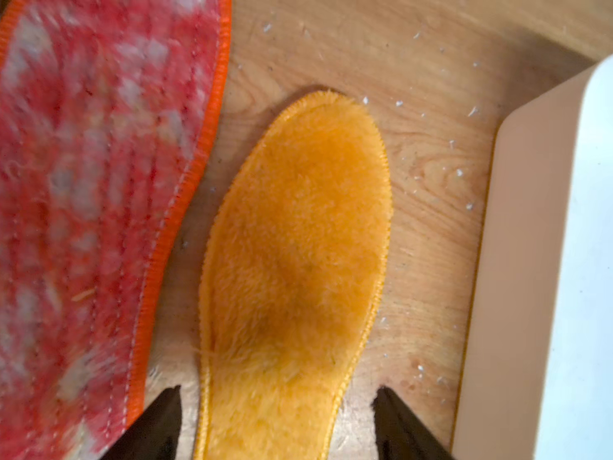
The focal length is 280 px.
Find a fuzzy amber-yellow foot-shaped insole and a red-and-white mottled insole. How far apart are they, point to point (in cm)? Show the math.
Fuzzy amber-yellow foot-shaped insole: at (299, 240), depth ≈ 12.1 cm
Red-and-white mottled insole: at (104, 77), depth ≈ 10.2 cm
Gap in the image plane ≈ 9.1 cm
Depth gap = 12.1 − 10.2 = 1.9 cm
Straight-line distance = √(gap in the image plane² + depth gap²) = √(9.1² + 1.9²) = 9.3 cm
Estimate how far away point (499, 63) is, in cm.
14.9
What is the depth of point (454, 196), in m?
0.146
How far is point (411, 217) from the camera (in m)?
0.140
